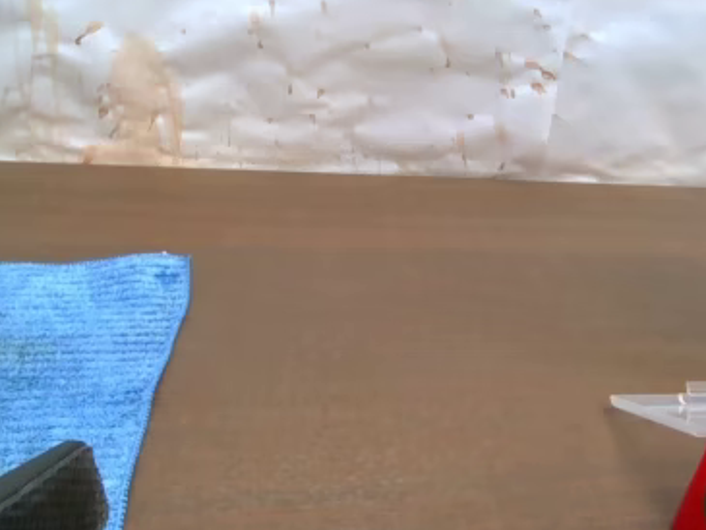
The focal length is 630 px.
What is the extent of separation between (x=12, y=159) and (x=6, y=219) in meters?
0.120

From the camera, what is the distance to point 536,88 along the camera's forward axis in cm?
59.4

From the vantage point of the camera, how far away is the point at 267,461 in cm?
31.3

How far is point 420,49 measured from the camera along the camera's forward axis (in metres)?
0.569

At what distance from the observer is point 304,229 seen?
20.31 inches

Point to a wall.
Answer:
(362, 31)

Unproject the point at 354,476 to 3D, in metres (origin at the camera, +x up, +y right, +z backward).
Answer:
(-0.103, 0.001, -0.308)

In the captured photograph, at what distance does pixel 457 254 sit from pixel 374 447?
0.214 metres

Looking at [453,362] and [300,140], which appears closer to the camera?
[453,362]

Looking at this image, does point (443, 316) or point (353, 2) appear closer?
point (443, 316)

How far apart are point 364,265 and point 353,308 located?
5.7 cm

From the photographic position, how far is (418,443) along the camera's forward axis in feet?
1.072

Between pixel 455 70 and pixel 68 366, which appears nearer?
pixel 68 366

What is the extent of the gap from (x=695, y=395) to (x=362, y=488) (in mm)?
210

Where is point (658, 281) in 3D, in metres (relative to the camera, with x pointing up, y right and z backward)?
(-0.013, 0.242, -0.483)

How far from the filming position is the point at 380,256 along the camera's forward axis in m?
0.487

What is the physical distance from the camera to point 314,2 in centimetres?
54.3

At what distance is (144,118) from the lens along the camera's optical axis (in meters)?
0.580
